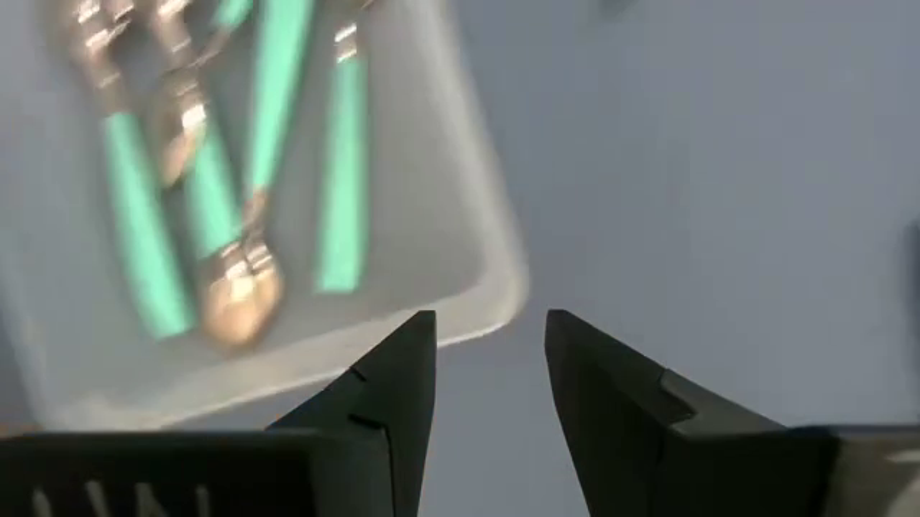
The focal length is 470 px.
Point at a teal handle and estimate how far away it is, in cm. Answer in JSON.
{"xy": [148, 256], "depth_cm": 22.2}
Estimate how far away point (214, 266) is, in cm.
22.3
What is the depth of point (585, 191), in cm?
23.4
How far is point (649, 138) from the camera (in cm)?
23.2
